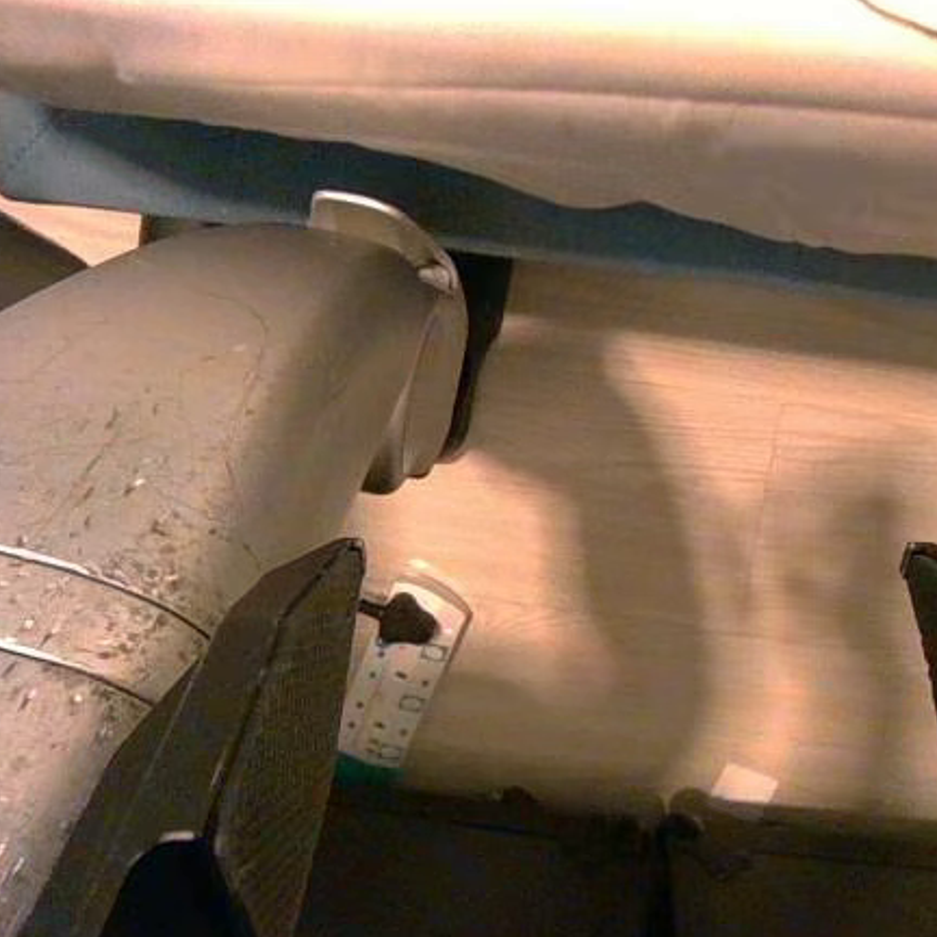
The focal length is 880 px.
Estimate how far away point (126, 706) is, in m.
0.101
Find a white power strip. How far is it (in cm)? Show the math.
Location: (398, 677)
Edges: (362, 763), (440, 581)
Size in the image = √((440 − 362)² + (763 − 581)²) = 198 px
Real size ≈ 15.5 cm
Depth = focal length × real size / size in the image = 880 × 15.5 / 198 = 68.9 cm
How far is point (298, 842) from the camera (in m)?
0.083
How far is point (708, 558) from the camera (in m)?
0.639
